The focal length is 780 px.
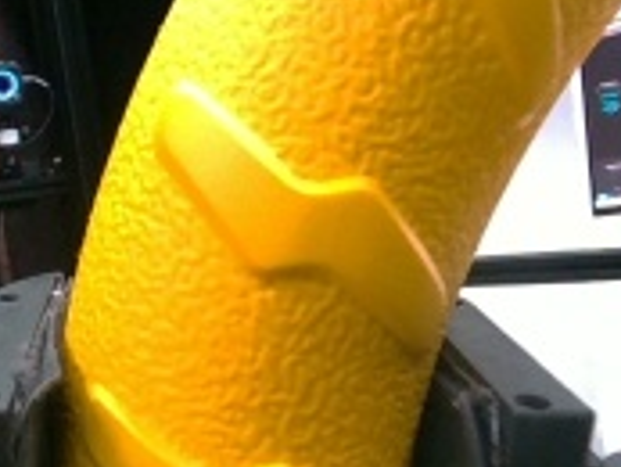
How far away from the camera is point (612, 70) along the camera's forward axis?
1.629m

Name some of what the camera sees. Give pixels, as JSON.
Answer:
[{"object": "yellow ring", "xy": [278, 335]}]

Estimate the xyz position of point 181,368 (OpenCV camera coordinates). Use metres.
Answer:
(-0.012, 0.013, 0.073)

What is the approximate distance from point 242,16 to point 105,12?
159.3 centimetres

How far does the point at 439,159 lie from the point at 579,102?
5.505 ft

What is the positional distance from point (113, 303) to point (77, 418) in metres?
0.014

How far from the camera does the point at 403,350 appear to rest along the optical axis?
3.02 inches

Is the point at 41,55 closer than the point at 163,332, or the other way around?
the point at 163,332

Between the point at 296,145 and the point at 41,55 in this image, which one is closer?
the point at 296,145

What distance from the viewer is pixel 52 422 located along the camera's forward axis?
3.09 inches

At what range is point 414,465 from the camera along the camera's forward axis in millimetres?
89

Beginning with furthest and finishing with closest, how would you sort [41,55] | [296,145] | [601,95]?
[601,95] → [41,55] → [296,145]

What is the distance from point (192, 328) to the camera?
0.072 meters

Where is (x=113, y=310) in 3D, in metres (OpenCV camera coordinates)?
(-0.020, 0.008, 0.076)

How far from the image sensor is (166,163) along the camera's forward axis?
7.3cm

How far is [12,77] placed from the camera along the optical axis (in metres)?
1.420

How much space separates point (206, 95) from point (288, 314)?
0.021 metres

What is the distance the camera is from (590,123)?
1654mm
